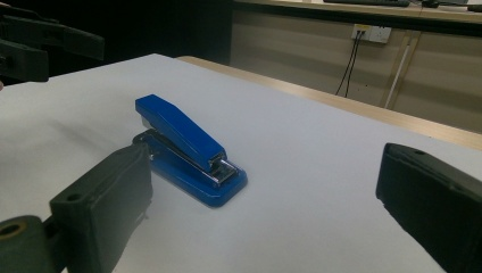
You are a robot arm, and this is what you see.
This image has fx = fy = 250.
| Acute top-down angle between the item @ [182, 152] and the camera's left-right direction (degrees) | 33 |
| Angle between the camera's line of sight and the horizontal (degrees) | 32 |
